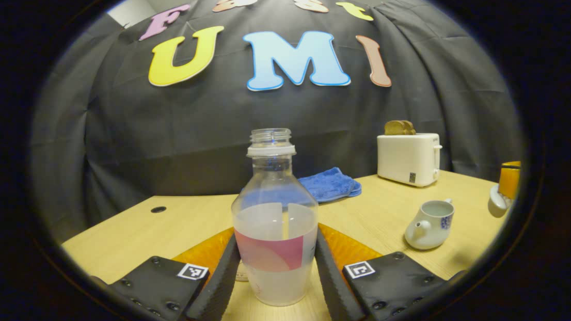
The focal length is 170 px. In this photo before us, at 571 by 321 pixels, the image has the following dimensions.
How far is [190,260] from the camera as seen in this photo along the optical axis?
0.239ft

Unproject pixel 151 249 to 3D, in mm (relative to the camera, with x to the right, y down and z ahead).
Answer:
(-273, 220, 206)

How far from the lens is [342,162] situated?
0.599m

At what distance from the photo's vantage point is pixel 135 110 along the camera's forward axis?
0.443 meters

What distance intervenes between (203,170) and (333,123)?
20.02 inches

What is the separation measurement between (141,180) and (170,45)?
71.5cm

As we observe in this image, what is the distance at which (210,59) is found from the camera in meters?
0.474

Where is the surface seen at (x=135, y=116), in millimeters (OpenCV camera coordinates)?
(-626, -202, 447)

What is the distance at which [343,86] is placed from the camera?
1.799 feet

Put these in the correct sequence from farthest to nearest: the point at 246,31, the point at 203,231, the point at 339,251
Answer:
the point at 246,31 → the point at 203,231 → the point at 339,251

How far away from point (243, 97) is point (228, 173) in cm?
31.0

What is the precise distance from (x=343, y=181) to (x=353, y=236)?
0.257m

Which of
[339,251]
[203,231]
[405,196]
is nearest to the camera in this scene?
[339,251]

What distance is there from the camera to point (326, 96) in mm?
547

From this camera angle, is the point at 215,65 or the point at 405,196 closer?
the point at 405,196

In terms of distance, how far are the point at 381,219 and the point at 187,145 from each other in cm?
63.5

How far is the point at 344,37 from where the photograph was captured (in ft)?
1.692

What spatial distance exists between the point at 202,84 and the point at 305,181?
0.541m

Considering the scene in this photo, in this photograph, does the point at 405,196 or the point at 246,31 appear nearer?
the point at 405,196

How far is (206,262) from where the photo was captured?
2.97 inches

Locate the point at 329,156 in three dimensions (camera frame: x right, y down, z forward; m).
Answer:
(0.162, -0.015, 0.588)

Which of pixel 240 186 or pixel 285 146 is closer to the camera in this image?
pixel 285 146

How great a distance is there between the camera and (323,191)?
0.456 m
